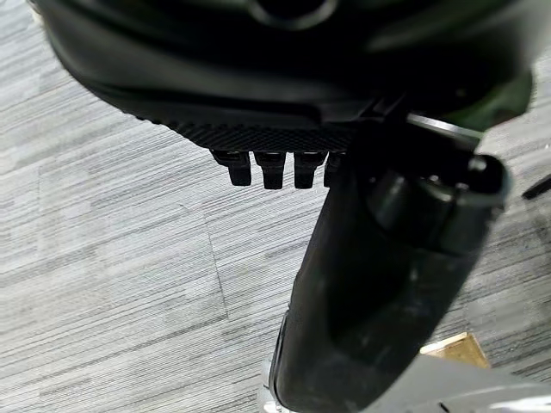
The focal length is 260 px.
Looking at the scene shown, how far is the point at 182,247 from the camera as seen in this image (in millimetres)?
667

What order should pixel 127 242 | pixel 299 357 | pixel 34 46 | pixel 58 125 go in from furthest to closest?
pixel 34 46 > pixel 58 125 > pixel 127 242 > pixel 299 357

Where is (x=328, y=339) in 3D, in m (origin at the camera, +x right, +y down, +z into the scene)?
(0.010, 0.030, 0.065)

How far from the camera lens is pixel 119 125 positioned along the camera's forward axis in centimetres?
82.7

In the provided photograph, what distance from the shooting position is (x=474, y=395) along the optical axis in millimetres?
167

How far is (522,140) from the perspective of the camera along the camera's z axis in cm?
62.5

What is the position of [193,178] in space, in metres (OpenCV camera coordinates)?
(-0.264, -0.110, 0.723)

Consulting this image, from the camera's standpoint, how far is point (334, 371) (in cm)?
7.0

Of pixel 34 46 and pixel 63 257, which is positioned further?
pixel 34 46

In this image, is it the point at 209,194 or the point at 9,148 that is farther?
the point at 9,148

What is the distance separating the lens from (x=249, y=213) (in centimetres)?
66.3

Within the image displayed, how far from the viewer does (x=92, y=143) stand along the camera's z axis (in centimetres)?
81.8

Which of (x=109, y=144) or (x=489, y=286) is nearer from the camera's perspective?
(x=489, y=286)

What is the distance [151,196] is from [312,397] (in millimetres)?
762

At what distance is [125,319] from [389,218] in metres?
0.757

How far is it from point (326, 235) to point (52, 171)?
1063mm

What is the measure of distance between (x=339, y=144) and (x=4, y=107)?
1408mm

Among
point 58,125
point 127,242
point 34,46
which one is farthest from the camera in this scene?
point 34,46

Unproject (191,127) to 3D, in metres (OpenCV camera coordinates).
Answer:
(-0.026, -0.024, 0.069)

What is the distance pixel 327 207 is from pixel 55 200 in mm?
995

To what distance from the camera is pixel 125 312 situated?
2.091ft

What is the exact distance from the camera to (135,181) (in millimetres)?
751
